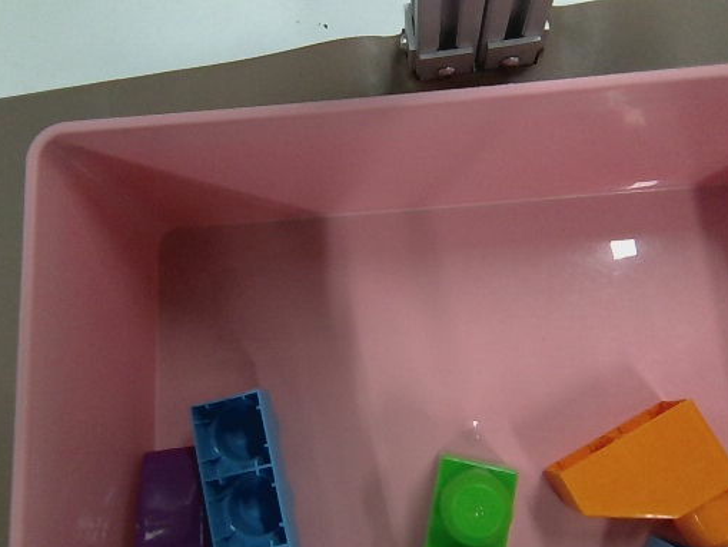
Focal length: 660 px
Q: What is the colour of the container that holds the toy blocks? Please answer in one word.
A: Pink
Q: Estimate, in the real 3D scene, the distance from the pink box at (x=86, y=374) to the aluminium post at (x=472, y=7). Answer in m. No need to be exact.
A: 0.23 metres
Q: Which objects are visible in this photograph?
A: Toy blocks, a bin and gripper fingers
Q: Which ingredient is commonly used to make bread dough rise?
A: Yeast
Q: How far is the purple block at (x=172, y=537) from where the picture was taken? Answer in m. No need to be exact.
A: 0.27 metres
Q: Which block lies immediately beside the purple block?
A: The blue block
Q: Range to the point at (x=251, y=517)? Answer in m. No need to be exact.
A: 0.28 metres
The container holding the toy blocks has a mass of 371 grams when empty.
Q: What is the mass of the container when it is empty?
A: The empty container has a mass of 371 grams.
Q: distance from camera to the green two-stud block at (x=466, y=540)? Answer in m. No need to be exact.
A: 0.24 metres
